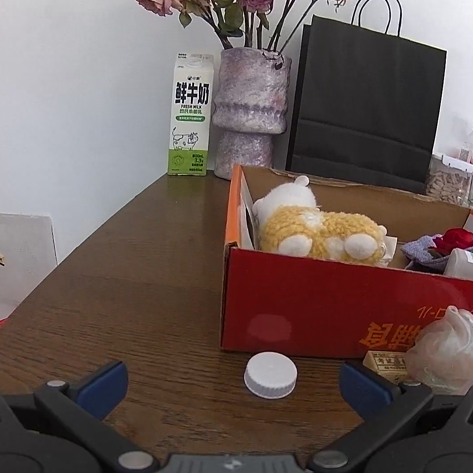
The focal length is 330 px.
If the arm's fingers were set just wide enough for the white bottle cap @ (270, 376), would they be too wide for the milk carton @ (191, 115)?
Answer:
no
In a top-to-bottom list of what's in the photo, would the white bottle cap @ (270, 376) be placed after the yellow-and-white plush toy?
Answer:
yes
